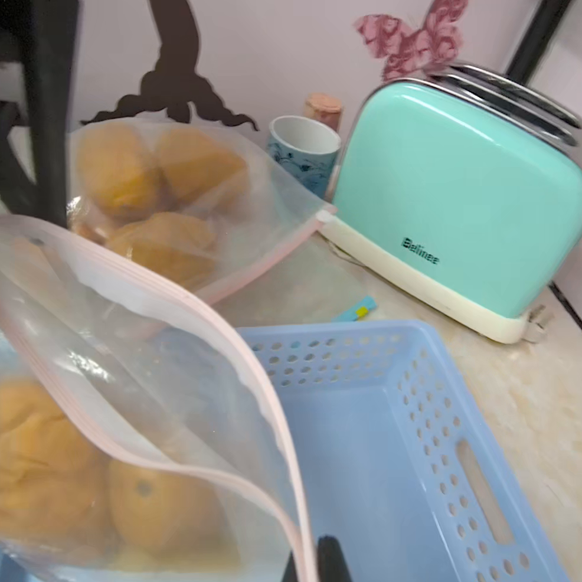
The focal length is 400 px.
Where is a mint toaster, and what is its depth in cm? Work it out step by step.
Position in the image: (463, 190)
Opposite edges: (354, 125), (571, 248)
Apparent size = √((571 − 354)² + (248 − 125)²) = 249 px
Physical size ≈ 23.7 cm
Depth = focal length × physical size ÷ apparent size = 400 × 23.7 ÷ 249 = 38.1 cm
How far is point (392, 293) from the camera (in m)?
0.471
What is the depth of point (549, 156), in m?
0.338
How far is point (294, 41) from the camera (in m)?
0.552
